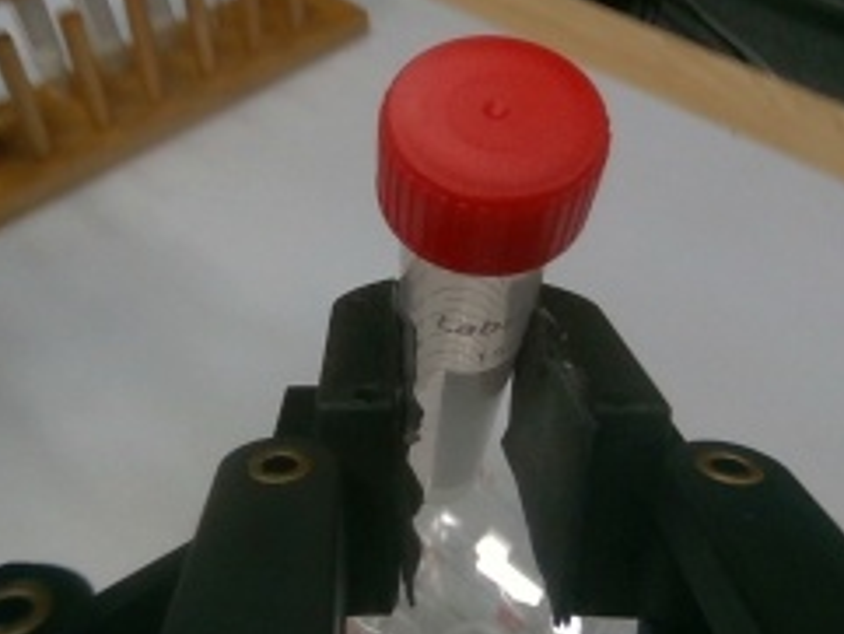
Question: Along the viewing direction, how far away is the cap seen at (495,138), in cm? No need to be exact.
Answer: 6 cm or so.

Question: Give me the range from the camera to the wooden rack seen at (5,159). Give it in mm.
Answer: Maybe 341 mm.

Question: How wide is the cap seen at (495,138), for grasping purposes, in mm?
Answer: 16 mm

